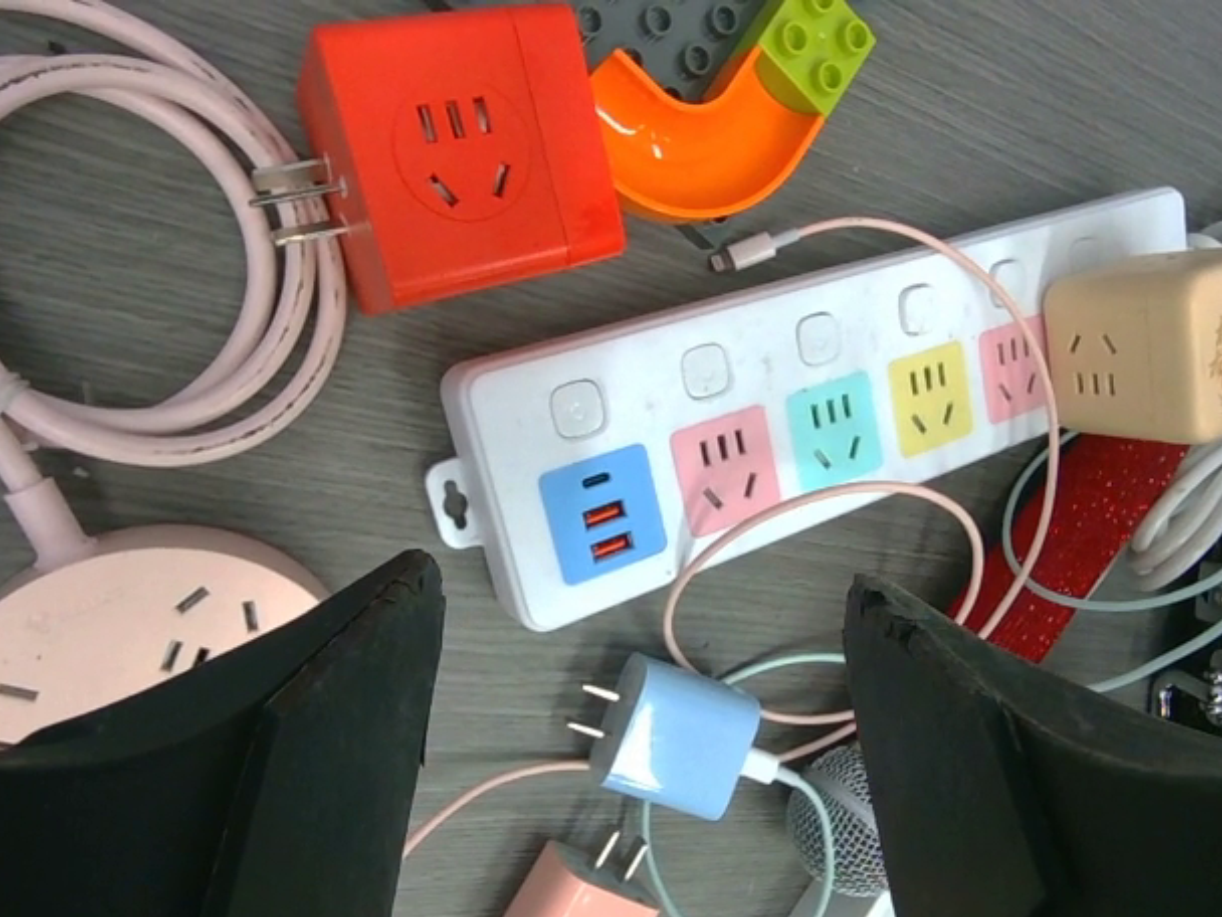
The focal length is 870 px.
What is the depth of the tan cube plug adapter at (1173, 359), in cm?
28.5
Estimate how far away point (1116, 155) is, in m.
0.366
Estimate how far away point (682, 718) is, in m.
0.272
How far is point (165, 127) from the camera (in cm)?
21.1
